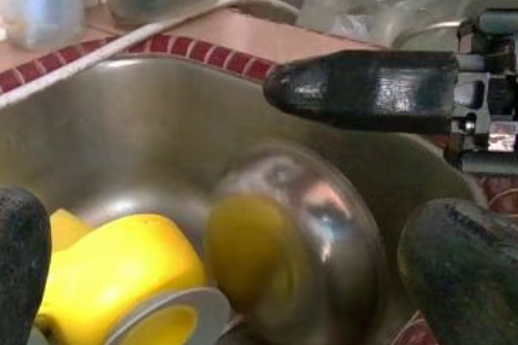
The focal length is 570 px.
Measured across, the shiny steel bowl @ column 295, row 247 comes to 11.6 cm.
